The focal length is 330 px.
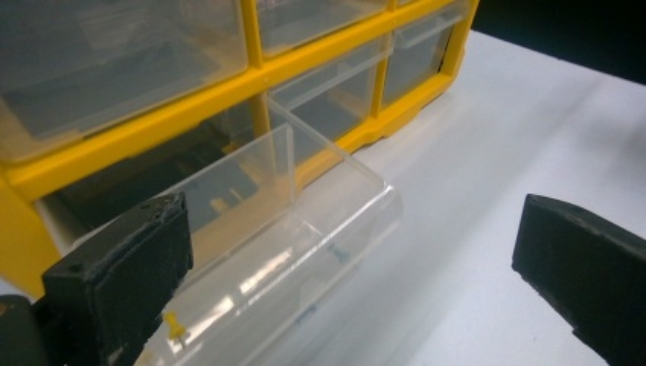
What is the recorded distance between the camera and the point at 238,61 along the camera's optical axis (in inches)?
6.81

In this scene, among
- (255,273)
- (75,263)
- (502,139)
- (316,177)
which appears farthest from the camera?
(502,139)

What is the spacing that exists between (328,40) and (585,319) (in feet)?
0.631

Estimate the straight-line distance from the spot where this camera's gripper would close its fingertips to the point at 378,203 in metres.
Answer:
0.030

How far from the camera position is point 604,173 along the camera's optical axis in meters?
0.302

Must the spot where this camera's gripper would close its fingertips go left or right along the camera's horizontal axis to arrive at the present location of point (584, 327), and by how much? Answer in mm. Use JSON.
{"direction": "right", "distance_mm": 47}

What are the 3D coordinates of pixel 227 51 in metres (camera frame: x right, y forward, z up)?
(-0.048, 0.166, 0.067)

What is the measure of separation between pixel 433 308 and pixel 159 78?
0.207m

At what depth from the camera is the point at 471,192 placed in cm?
28.4

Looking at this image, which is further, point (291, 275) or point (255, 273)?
point (255, 273)

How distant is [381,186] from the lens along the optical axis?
0.150 meters

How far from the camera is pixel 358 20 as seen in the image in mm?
225

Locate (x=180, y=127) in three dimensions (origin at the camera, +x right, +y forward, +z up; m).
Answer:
(-0.071, 0.164, 0.028)

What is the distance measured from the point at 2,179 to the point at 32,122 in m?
0.023

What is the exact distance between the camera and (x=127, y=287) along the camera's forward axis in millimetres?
61

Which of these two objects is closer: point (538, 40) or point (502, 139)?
point (502, 139)

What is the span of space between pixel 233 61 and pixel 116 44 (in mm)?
54

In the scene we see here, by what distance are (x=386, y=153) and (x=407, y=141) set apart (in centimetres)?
3.0

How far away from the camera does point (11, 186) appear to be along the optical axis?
12.2 cm

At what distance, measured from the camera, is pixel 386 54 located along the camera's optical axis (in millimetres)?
250

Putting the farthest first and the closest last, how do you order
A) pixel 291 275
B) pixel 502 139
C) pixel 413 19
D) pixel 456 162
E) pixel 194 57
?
1. pixel 502 139
2. pixel 456 162
3. pixel 413 19
4. pixel 194 57
5. pixel 291 275

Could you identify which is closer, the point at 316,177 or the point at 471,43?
the point at 316,177

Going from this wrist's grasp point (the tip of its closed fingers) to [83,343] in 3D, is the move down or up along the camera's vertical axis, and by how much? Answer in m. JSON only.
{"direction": "down", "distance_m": 0.019}

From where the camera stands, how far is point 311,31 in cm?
20.0

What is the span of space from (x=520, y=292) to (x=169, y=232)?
0.234 metres

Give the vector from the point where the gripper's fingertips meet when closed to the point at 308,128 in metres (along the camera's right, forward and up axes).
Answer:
(-0.017, 0.060, 0.036)

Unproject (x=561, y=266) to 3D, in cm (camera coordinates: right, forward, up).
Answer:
(5.4, 7.5, -1.9)
